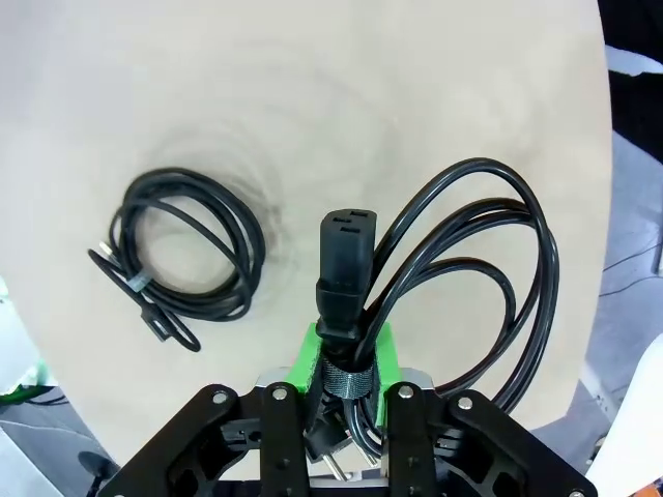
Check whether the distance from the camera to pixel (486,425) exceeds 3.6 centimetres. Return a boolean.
true
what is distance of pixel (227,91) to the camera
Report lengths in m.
0.236
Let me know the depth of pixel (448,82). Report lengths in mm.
235
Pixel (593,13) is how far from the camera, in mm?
204
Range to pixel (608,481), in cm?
51.4
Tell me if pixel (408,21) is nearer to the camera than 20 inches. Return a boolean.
true
